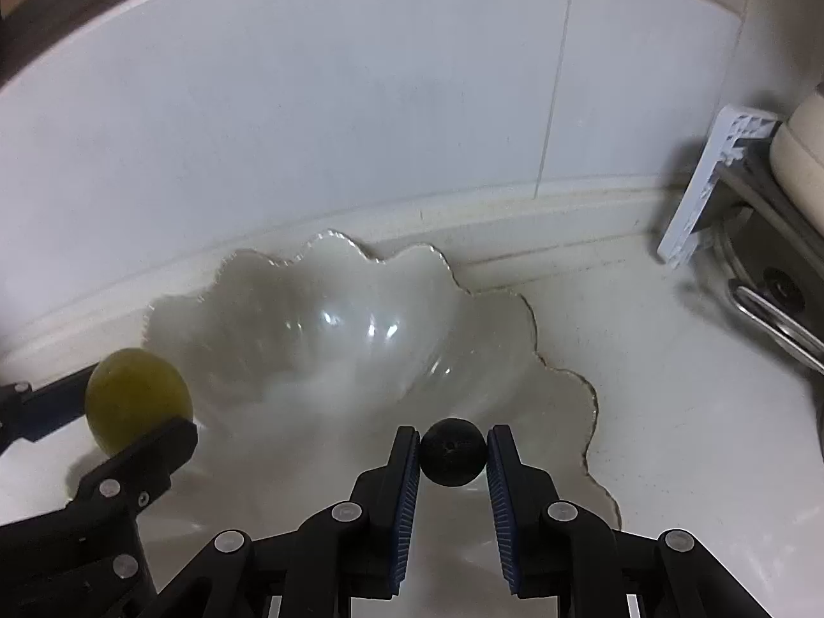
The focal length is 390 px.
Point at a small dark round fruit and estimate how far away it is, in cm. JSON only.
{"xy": [452, 452], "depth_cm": 11.4}
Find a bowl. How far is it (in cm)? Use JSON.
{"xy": [320, 308], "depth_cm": 23.8}
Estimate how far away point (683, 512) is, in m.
0.20
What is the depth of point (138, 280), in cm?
22.7
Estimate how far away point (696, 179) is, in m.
0.24
